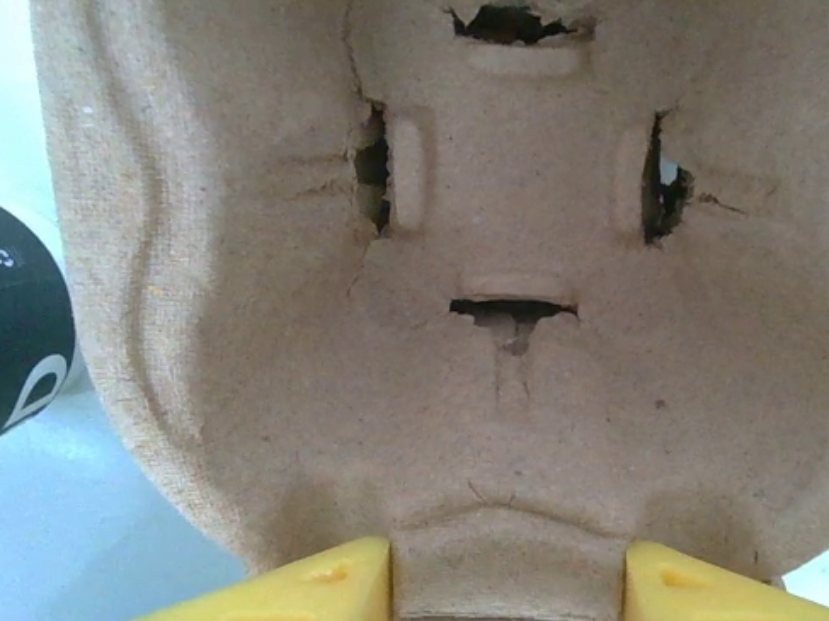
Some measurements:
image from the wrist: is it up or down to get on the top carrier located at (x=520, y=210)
I'd say up.
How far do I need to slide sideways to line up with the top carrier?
0.2 centimeters right, roughly.
